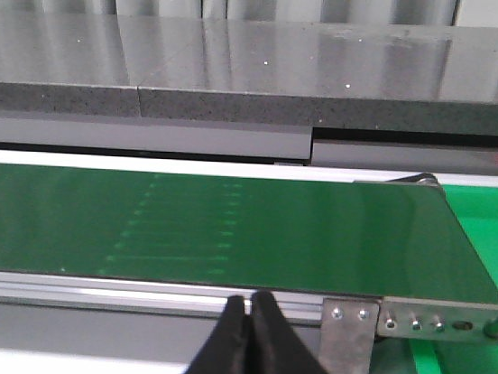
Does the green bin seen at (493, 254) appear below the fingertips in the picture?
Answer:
no
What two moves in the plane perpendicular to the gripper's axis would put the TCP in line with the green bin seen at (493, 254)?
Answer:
right 22.7 cm / down 11.9 cm
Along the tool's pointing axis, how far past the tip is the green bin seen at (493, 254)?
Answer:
roughly 28.2 cm
